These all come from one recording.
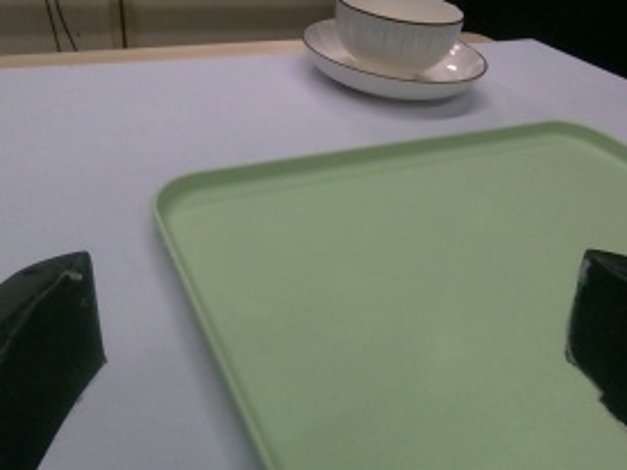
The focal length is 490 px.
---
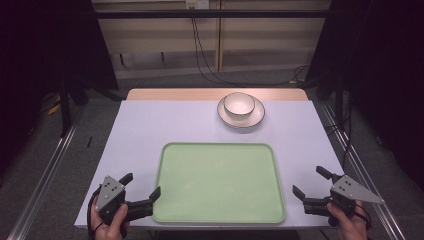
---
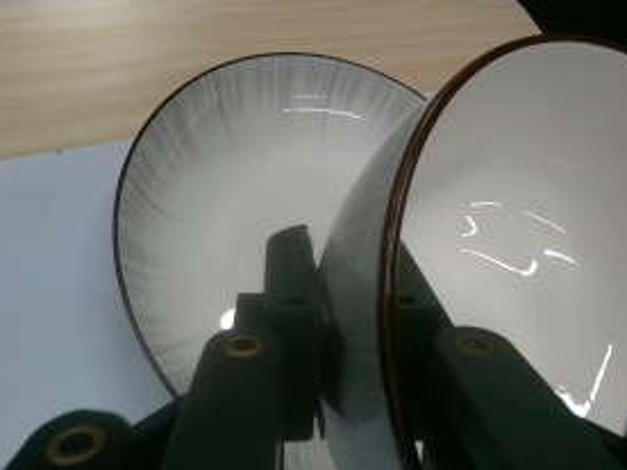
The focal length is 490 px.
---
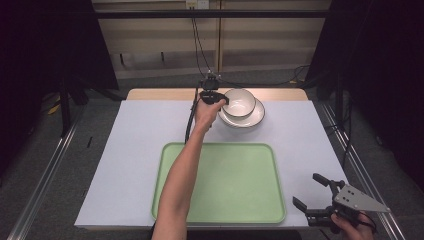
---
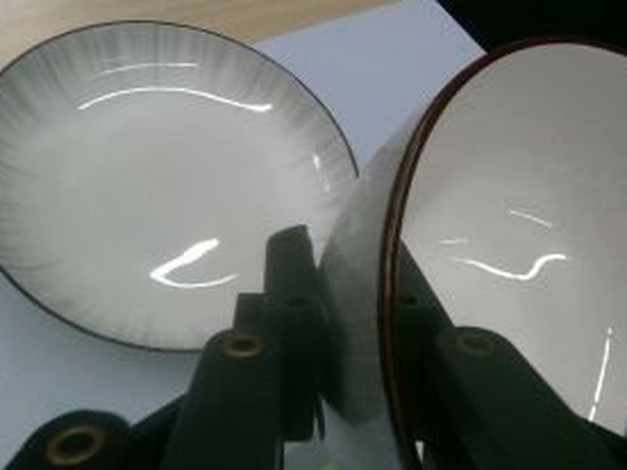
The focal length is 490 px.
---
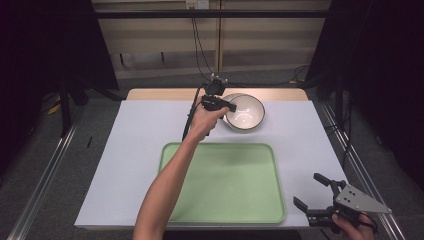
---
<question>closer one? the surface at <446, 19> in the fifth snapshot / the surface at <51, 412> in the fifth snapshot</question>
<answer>the surface at <51, 412> in the fifth snapshot</answer>
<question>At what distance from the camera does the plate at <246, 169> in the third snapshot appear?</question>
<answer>8.2 inches</answer>
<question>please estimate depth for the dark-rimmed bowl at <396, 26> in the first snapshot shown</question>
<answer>16.0 inches</answer>
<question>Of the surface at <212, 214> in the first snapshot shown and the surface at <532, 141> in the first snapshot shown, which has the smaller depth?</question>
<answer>the surface at <212, 214> in the first snapshot shown</answer>
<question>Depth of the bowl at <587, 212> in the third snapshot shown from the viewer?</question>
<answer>4.7 inches</answer>
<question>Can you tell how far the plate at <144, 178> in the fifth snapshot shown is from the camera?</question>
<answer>9.5 inches</answer>
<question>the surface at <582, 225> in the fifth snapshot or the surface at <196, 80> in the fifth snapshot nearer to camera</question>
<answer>the surface at <582, 225> in the fifth snapshot</answer>
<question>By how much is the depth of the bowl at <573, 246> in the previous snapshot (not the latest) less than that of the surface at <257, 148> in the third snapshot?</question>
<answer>3.4 inches</answer>
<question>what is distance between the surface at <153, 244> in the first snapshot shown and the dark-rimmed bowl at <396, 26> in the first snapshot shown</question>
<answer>10.9 inches</answer>
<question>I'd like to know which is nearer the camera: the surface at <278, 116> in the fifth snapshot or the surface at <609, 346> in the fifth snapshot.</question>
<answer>the surface at <609, 346> in the fifth snapshot</answer>
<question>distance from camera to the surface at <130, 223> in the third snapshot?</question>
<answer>6.2 inches</answer>
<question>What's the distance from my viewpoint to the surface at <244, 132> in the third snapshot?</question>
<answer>8.2 inches</answer>
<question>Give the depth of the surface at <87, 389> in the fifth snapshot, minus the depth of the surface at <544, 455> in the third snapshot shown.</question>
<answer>5.6 inches</answer>
